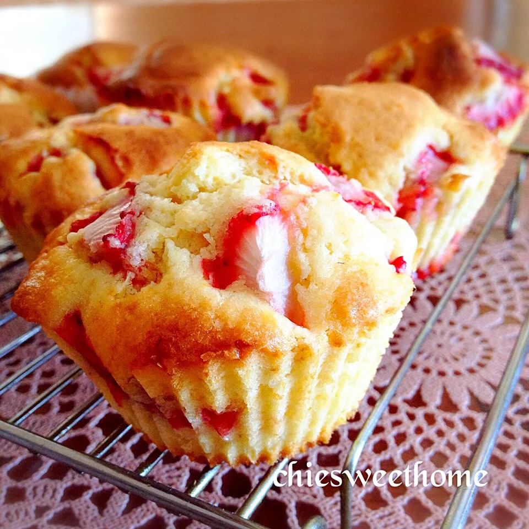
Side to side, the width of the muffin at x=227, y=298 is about 7.3 cm.
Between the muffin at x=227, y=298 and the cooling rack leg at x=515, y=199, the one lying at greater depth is the cooling rack leg.
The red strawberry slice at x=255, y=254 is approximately 1.5 cm in width.
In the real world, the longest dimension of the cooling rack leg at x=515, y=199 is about 2.5 cm.
